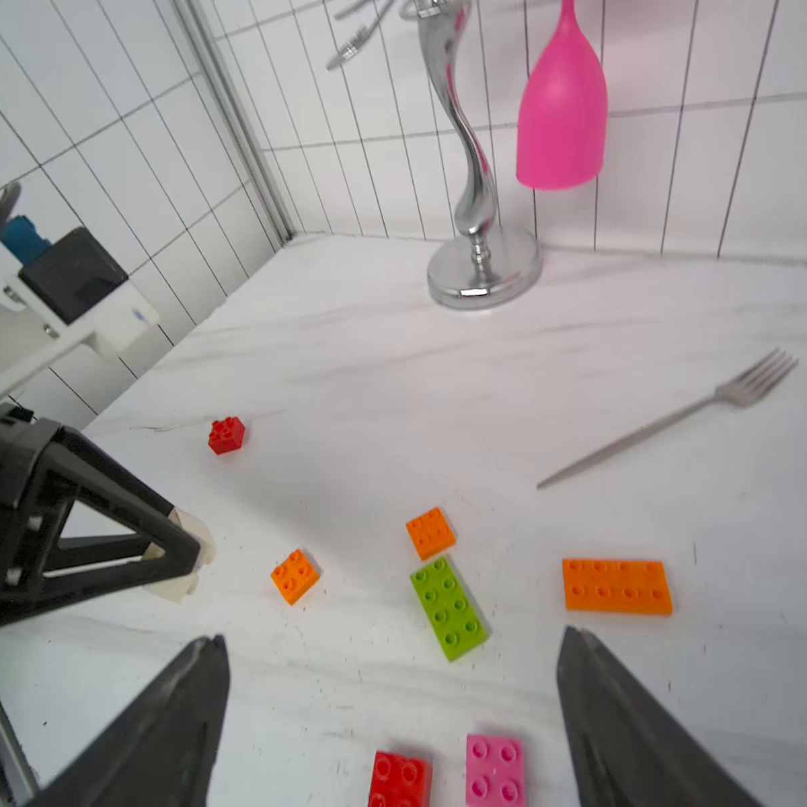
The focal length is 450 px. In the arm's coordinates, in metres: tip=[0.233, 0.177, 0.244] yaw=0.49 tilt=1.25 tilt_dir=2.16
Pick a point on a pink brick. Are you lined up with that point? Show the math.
Pink brick: pixel (493, 771)
Spot straight below the gripper: (508, 800)
Offset right in the picture ~ -0.004 m
Offset up in the picture ~ 0.009 m
Picture right, in the arm's axes = (cos(yaw), sin(yaw)) = (cos(0.49), sin(0.49)) = (0.882, 0.471)
Picture up, in the arm's axes = (-sin(yaw), cos(yaw)) = (-0.471, 0.882)
Move = offset right * picture right + offset up * picture up = -0.004 * (0.882, 0.471) + 0.009 * (-0.471, 0.882) = (-0.008, 0.006) m
Goal = tip + move = (0.233, 0.177) + (-0.008, 0.006) = (0.225, 0.183) m
Distance to move = sqrt((-0.008)**2 + 0.006**2) = 0.010 m
Lined up (within 0.02 m)? 0.010 < 0.02, so yes
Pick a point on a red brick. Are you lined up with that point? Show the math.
Red brick: pixel (400, 780)
Spot straight below the gripper: (508, 800)
Offset right in the picture ~ -0.059 m
Offset up in the picture ~ 0.008 m
Picture right, in the arm's axes = (cos(yaw), sin(yaw)) = (cos(0.49), sin(0.49)) = (0.882, 0.471)
Picture up, in the arm's axes = (-sin(yaw), cos(yaw)) = (-0.471, 0.882)
Move = offset right * picture right + offset up * picture up = -0.059 * (0.882, 0.471) + 0.008 * (-0.471, 0.882) = (-0.056, -0.021) m
Goal = tip + move = (0.233, 0.177) + (-0.056, -0.021) = (0.177, 0.156) m
Distance to move = sqrt((-0.056)**2 + (-0.021)**2) = 0.060 m
Lined up (within 0.02 m)? 0.060 >= 0.02, so no
